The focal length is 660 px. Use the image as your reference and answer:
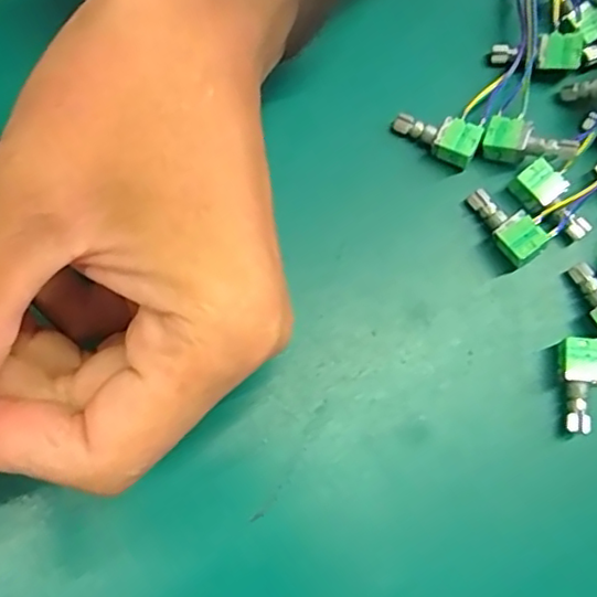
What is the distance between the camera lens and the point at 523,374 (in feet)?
0.711

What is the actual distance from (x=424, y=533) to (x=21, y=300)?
0.439ft

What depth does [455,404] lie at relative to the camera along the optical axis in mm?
211

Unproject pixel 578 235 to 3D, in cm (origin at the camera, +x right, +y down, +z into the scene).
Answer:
(9.0, -2.0, 22.3)

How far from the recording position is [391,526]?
0.653ft

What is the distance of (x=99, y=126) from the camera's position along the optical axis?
0.140m

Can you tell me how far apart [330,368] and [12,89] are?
0.512ft

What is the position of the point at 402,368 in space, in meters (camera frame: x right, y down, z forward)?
(0.032, 0.022, 0.212)

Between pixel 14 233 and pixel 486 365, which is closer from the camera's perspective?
pixel 14 233

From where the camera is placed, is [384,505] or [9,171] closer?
[9,171]

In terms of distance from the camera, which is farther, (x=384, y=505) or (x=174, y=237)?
(x=384, y=505)

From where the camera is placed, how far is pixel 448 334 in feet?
0.708

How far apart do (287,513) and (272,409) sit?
1.23 inches

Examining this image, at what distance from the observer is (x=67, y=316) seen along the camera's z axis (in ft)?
0.605

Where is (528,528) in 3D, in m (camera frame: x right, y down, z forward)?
(0.068, 0.069, 0.204)

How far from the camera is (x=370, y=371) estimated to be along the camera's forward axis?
21.2cm

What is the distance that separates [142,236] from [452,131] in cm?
12.5

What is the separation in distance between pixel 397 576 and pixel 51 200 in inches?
5.61

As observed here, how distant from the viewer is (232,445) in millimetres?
205

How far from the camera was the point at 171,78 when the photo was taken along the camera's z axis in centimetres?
14.7

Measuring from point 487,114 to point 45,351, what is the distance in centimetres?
16.1
